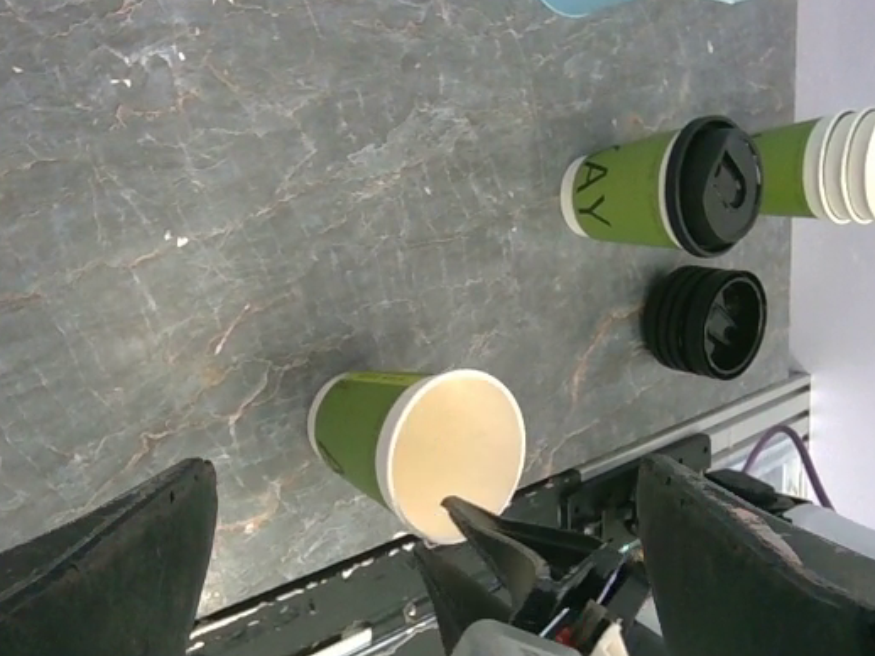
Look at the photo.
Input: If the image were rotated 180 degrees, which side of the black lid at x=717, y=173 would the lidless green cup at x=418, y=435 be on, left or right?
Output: Right.
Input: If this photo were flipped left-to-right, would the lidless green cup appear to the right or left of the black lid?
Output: Right.
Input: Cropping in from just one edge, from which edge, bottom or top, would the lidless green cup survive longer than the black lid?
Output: Top.
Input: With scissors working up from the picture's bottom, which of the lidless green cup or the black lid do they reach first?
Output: The lidless green cup.
